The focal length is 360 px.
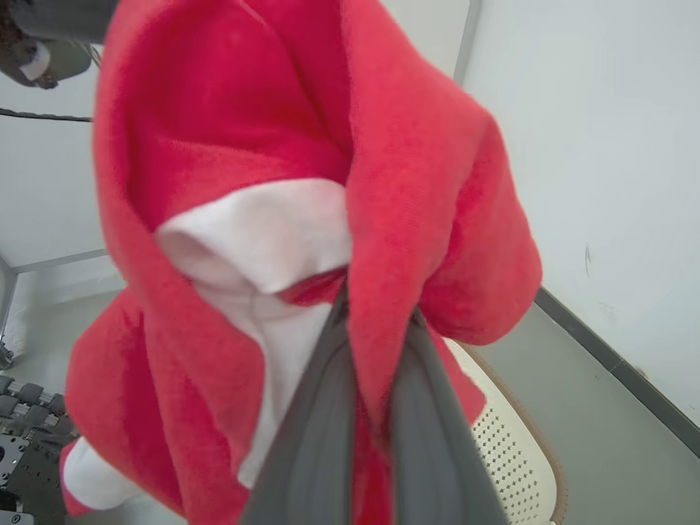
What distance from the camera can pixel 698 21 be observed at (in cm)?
45.6

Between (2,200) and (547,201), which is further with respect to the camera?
(547,201)

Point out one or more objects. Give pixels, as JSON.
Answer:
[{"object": "basket", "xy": [510, 453]}, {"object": "cloth", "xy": [218, 109]}]

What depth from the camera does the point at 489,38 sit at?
0.69m

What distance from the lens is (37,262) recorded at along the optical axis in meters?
0.66

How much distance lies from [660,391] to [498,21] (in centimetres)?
73.9

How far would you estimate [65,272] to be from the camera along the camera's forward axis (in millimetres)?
738

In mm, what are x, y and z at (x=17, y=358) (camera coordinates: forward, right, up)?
(580, -548, -158)

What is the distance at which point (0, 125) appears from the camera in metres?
0.50

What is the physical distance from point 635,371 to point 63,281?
3.649 feet

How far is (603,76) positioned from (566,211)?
9.74 inches

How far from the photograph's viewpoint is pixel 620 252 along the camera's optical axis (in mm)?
621

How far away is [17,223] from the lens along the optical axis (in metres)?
0.60

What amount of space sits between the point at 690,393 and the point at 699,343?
0.295 feet

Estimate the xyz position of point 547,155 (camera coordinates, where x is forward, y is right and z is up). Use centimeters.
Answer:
(73.1, 41.1, 22.2)

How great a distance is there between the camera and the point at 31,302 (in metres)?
0.67

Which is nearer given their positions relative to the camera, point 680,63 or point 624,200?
point 680,63

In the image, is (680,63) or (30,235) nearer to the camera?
(680,63)
